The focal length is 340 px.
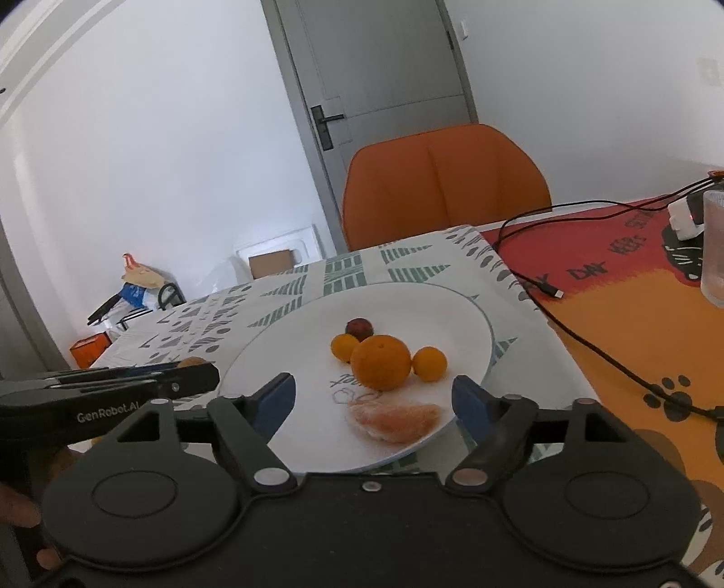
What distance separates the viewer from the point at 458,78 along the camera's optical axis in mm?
1380

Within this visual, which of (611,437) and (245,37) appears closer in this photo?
(611,437)

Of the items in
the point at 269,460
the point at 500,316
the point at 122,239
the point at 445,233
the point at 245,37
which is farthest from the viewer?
the point at 122,239

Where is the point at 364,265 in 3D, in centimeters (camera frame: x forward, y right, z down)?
(46.5, -1.2, -4.7)

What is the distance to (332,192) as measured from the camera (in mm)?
1618

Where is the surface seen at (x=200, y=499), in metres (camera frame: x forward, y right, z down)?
(0.045, -0.030, 0.035)

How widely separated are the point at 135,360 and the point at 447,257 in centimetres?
47.1

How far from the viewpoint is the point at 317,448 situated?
0.648 feet

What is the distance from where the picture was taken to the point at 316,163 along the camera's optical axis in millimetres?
1546

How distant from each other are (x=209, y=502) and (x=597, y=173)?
1020 mm

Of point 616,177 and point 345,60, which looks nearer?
point 616,177

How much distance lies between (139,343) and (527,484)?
23.31 inches

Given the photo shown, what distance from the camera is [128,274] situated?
5.312ft

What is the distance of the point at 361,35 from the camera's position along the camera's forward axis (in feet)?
4.156

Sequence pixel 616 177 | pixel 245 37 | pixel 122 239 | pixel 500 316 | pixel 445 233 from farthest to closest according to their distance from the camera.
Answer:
1. pixel 122 239
2. pixel 245 37
3. pixel 616 177
4. pixel 445 233
5. pixel 500 316

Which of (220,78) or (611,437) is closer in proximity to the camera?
(611,437)

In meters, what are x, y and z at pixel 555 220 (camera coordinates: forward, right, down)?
(0.452, 0.279, -0.121)

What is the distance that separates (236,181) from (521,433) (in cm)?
178.6

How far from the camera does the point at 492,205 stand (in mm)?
714

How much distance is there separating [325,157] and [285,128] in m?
0.255

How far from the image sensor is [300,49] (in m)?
1.284

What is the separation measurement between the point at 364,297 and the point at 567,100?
2.988ft

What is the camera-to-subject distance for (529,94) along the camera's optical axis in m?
0.921
